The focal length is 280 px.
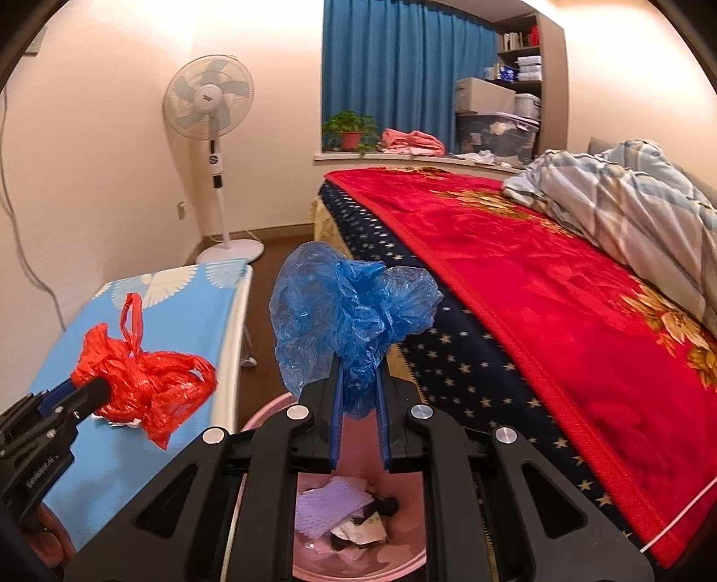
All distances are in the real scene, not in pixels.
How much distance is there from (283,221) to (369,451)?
150.1cm

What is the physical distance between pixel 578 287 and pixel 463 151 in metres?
2.397

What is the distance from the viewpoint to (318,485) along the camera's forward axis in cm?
41.3

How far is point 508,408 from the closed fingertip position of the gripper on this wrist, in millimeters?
142

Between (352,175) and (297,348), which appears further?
(352,175)

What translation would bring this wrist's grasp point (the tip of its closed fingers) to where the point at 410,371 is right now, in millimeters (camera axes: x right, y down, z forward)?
(68, 66, 220)

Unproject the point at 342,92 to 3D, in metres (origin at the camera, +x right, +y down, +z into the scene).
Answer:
(-0.125, -1.622, 1.774)

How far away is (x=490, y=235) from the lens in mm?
393

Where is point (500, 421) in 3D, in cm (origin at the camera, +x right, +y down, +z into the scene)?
(11.8, 10.6, 18.8)

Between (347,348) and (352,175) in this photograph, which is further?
(352,175)

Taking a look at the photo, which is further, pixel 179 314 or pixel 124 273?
pixel 124 273

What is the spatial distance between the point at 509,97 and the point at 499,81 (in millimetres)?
275

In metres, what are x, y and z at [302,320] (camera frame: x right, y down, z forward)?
(-0.028, 0.013, 0.136)

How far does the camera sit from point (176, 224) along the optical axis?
3.673 ft

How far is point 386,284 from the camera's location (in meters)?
0.112

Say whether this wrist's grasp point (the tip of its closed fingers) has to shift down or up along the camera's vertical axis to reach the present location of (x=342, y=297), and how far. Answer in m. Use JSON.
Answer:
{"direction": "up", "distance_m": 0.035}

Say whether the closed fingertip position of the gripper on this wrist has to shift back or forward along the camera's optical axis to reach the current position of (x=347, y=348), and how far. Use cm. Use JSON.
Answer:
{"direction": "back", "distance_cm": 2.4}

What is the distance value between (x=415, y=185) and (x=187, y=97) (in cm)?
108.9

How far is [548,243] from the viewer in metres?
0.406

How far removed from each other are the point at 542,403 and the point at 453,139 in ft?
8.488

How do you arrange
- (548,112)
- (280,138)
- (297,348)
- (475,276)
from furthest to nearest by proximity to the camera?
(548,112)
(280,138)
(475,276)
(297,348)

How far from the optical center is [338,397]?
8.5 centimetres

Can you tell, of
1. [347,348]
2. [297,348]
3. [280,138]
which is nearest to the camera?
[347,348]

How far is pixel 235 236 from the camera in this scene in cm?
154.7

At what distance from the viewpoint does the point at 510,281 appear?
281 mm

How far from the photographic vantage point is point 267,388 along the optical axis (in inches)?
28.50

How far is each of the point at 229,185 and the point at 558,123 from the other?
2.681 metres
